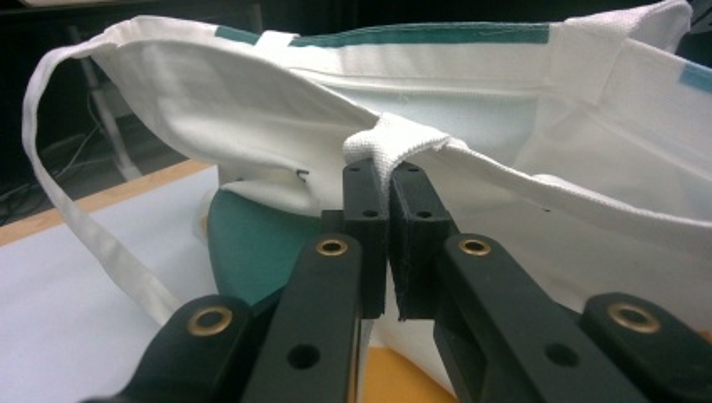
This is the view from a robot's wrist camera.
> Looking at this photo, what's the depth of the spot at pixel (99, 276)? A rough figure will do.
31 cm, roughly.
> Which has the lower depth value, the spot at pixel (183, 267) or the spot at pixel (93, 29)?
It looks like the spot at pixel (183, 267) is nearer.
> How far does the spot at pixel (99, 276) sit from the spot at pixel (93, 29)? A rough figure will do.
147 cm or so.
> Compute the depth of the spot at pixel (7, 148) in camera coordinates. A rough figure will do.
Depth: 148 cm.
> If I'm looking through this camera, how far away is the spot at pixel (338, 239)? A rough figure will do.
It's 8 cm away.
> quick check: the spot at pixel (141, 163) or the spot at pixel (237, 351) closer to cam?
The spot at pixel (237, 351) is nearer.
